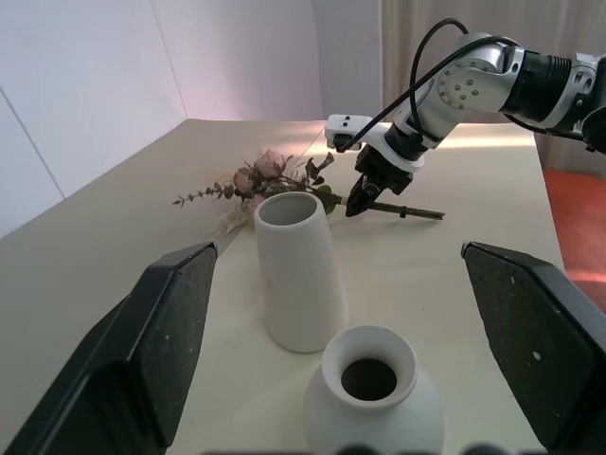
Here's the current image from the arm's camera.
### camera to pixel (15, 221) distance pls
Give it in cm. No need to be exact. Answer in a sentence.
The range from the camera to pixel (15, 221) is 60 cm.

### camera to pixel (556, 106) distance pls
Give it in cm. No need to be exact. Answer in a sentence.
The range from the camera to pixel (556, 106) is 33 cm.

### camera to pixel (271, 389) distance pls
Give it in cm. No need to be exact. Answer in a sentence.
The range from the camera to pixel (271, 389) is 32 cm.

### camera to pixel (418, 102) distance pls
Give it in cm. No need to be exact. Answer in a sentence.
The range from the camera to pixel (418, 102) is 38 cm.

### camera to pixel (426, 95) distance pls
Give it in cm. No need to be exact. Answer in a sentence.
The range from the camera to pixel (426, 95) is 38 cm.

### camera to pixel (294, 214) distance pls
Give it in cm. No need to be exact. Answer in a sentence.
The range from the camera to pixel (294, 214) is 32 cm.

